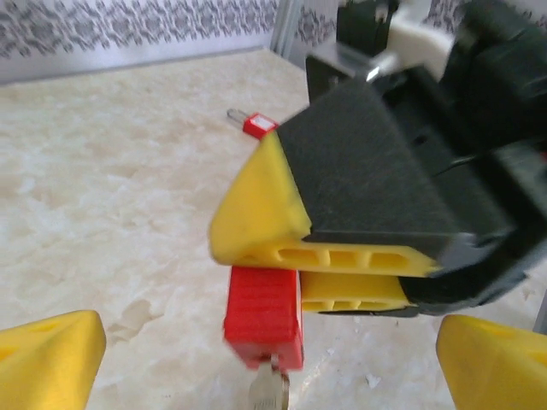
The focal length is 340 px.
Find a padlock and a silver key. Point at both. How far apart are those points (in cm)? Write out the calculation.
Padlock: at (263, 312), depth ≈ 9.2 cm
Silver key: at (271, 395), depth ≈ 9.4 cm
Difference across the image ≈ 2.5 cm
Depth difference = 9.4 − 9.2 = 0.2 cm
Total distance = √(difference across the image² + depth difference²) = √(2.5² + 0.2²) = 2.5 cm
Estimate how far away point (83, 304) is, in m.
0.29
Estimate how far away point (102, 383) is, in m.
0.25
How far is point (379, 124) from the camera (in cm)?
9.1
